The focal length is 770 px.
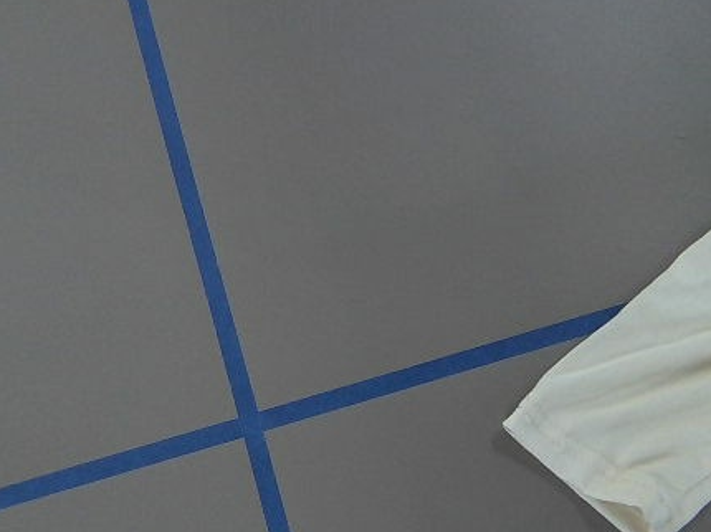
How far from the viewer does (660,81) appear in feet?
1.375

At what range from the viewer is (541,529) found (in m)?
0.369

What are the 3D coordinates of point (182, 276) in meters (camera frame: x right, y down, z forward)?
(-0.089, 0.006, 0.393)

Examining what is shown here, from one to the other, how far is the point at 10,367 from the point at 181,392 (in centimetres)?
8.7

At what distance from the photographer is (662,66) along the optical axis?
0.421 metres

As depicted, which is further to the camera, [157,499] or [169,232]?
[169,232]

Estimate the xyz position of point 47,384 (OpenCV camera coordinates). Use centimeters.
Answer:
(-15.4, 5.9, 38.0)

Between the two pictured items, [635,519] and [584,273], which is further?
[584,273]

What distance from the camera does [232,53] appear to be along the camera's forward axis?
0.419 meters

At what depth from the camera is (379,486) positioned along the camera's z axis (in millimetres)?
372

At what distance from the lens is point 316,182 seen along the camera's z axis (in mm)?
405

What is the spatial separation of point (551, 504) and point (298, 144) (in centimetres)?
22.3

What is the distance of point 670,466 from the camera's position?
37.2 centimetres

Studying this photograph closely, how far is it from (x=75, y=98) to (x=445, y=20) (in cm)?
20.4

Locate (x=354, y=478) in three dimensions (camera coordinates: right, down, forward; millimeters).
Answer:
(0, 104, 373)

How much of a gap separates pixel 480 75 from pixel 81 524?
12.10 inches

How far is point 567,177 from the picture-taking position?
0.407m

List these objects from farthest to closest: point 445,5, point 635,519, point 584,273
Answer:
1. point 445,5
2. point 584,273
3. point 635,519

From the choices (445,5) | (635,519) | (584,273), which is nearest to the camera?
(635,519)

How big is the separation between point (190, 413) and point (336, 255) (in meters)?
0.108

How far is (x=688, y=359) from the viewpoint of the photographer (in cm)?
38.2

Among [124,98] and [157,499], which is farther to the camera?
[124,98]

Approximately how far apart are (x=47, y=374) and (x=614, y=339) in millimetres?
284
